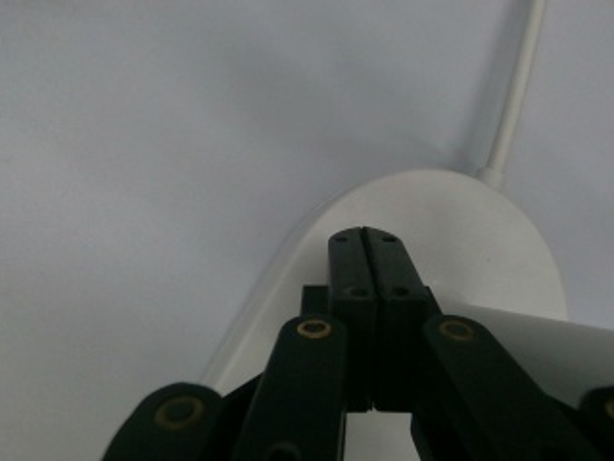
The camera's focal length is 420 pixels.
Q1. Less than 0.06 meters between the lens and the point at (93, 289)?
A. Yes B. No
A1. B

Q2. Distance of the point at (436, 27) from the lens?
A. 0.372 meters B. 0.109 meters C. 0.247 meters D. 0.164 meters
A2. D

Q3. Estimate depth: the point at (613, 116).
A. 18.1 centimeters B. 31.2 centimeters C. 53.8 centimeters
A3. A

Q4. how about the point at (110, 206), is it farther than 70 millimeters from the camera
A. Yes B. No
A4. A

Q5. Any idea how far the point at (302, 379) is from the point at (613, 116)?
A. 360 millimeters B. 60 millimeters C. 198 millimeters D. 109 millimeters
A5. C

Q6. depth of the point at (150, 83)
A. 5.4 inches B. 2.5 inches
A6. A

